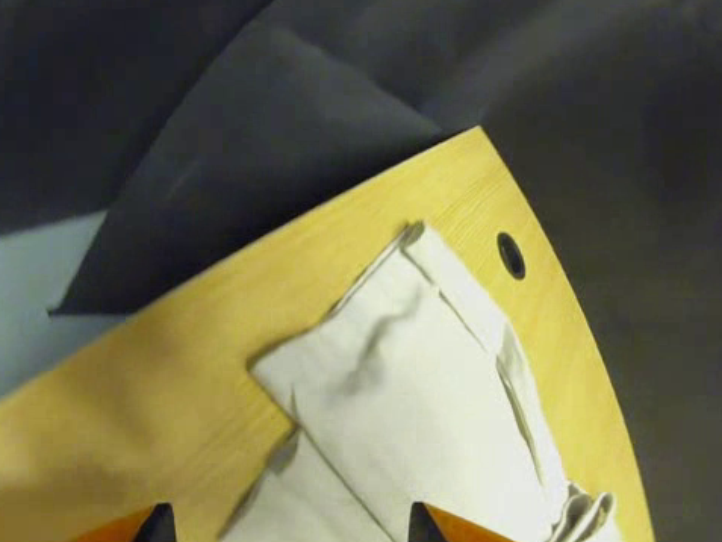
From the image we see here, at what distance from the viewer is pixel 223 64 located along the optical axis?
15.70 inches

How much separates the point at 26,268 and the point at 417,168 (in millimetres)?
507

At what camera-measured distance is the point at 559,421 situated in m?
0.432

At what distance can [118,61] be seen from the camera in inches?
14.67

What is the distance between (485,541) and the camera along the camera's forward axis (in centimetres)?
11.0

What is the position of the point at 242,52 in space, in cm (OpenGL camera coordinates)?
(-9.8, 22.9, -39.0)

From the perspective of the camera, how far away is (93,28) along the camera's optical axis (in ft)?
1.076

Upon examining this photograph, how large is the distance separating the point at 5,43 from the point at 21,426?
0.381 metres

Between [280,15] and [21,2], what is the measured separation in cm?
22.5

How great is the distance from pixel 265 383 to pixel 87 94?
0.379 meters

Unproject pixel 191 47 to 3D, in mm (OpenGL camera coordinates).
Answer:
(-146, 239, -385)

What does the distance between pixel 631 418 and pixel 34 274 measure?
859mm

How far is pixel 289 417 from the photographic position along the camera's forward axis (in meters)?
0.229

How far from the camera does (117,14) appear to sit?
0.325 m

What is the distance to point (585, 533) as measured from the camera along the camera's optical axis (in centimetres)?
34.5

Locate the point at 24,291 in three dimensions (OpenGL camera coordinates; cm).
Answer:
(-43.2, -1.9, -51.8)

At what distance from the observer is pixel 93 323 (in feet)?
1.891

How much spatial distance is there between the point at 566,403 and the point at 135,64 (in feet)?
1.873
